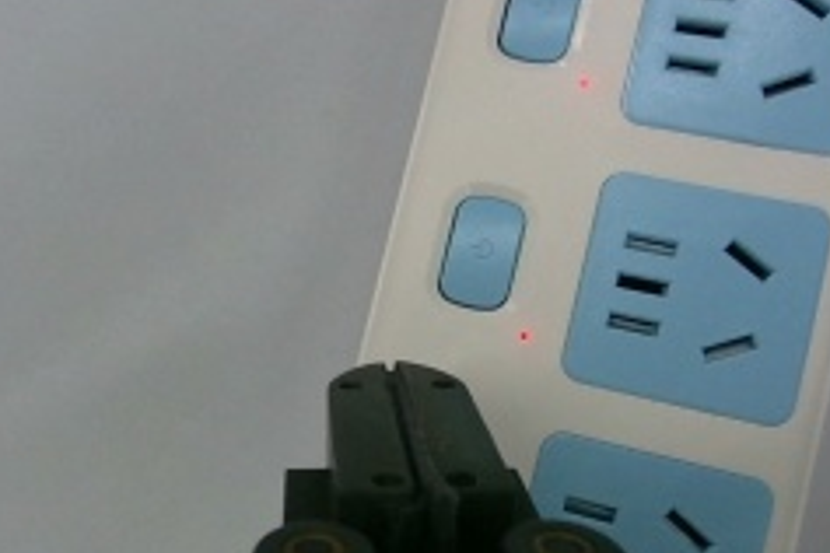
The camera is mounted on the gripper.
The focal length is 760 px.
<question>gripper aperture needed for the blue switch button at pixel (485,236) (cm)? A rough figure will do. Reply in plain English.</question>
<answer>Somewhere near 1cm.</answer>
<question>Need the blue switch button at pixel (485,236)'s length. Give it in cm. A rough figure will do. Reply in plain English.</question>
<answer>Roughly 2cm at its longest.</answer>
<question>Tell me how far into the scene the power strip sits, measured from the camera. Give it in cm. A rough figure will do. Reply in plain English.</question>
<answer>I'd estimate 12cm.</answer>
<question>Determine the distance from the blue switch button at pixel (485,236) to the power strip at pixel (632,225). Give it in cm. A rough figure will do. Reply in plain English.</question>
<answer>Roughly 2cm.</answer>
